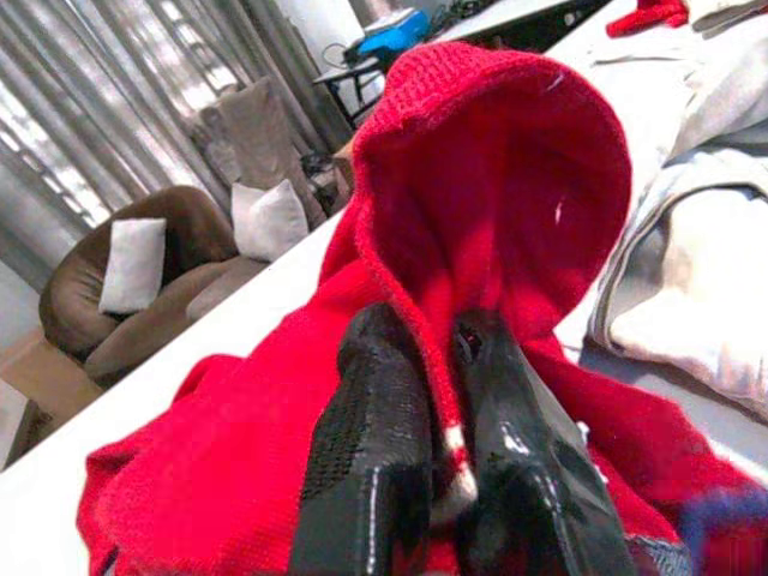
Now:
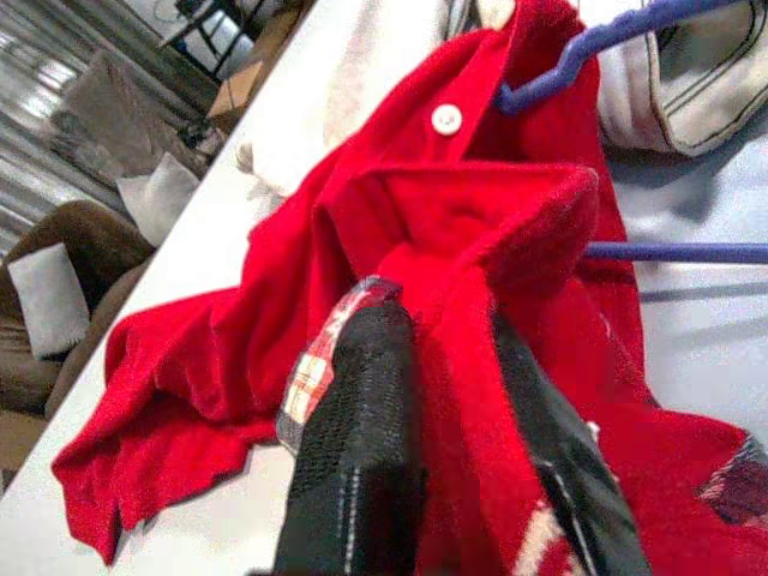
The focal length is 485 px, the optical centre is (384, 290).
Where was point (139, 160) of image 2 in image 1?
[259, 174]
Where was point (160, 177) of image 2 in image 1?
[272, 197]
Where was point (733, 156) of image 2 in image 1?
out of view
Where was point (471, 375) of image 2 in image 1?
on the gripper
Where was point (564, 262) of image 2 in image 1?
on the gripper
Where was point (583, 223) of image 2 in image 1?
on the gripper
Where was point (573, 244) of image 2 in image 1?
on the gripper
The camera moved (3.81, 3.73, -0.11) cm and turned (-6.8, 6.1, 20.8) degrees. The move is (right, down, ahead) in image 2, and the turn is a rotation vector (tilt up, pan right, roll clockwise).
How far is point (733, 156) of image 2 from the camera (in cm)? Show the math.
Match in image 1: out of view, so can't triangulate
Depth ≈ 20.2 cm
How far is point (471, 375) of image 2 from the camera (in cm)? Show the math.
Match in image 1: it moves with the camera, so can't triangulate
Depth ≈ 6.5 cm
